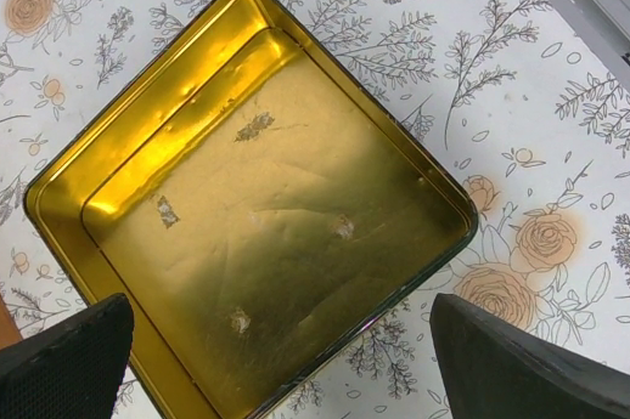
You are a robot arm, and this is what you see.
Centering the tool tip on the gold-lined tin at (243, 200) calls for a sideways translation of 2.3 cm left.
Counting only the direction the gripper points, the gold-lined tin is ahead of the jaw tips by 12.7 cm.
